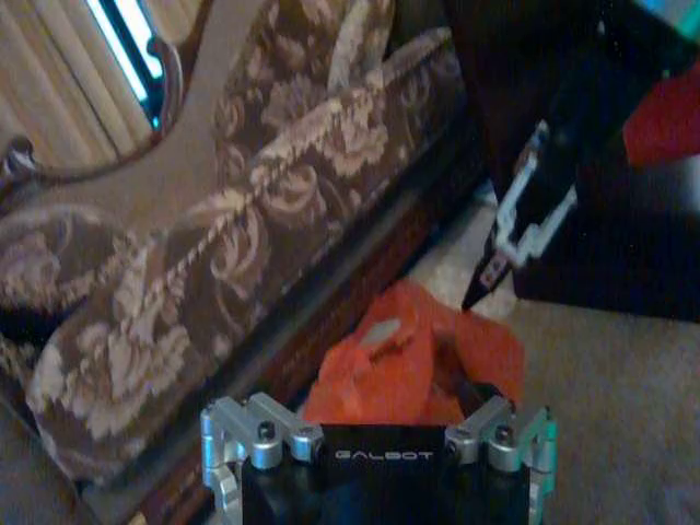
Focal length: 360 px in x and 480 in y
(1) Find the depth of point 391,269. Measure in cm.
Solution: 103.4 centimeters
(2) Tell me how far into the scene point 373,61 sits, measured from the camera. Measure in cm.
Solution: 126.2 centimeters
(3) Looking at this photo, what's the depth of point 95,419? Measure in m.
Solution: 0.594 meters
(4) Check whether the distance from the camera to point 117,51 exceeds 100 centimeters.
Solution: yes
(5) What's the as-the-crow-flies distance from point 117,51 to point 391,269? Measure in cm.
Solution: 179.4 centimeters
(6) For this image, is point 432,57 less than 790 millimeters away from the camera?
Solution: no
